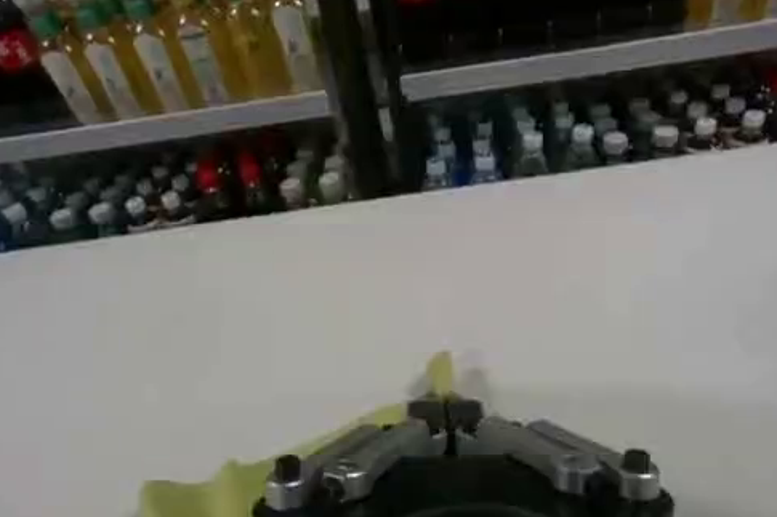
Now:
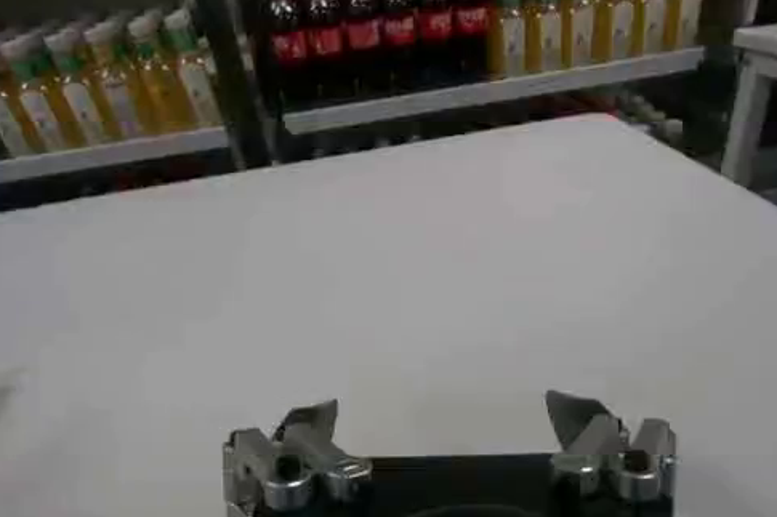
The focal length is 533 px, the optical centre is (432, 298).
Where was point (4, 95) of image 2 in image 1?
[67, 48]
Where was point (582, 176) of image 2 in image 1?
out of view
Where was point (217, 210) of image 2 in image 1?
[330, 286]
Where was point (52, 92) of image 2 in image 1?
[121, 44]
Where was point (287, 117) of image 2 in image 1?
[405, 79]
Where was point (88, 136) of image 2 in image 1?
[165, 101]
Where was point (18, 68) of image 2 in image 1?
[82, 13]
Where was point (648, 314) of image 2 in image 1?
out of view
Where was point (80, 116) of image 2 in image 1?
[155, 75]
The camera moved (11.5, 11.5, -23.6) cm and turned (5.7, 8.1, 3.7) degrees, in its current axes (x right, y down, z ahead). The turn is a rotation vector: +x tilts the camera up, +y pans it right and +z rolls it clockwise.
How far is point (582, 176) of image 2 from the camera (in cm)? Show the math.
In image 1: out of view, so can't triangulate
Depth by eye ≈ 50.6 cm
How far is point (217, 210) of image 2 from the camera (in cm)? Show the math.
In image 1: (330, 286)
Lens distortion: small
With the camera's turn undone = (330, 286) rotated by (-5.7, -8.1, -3.7) degrees = (250, 349)
Parallax in y = 349 − 210 = 139 px
Pixels from centre = 349 − 298 = 51 px
Depth = (focal length × move down − pixels from centre × move ahead) ÷ parallax = (533 × 11.5 − 51 × (-23.6)) ÷ 139 = (6129.5 − (-1203.6)) ÷ 139 = 7333.1 ÷ 139 = 52.8 cm
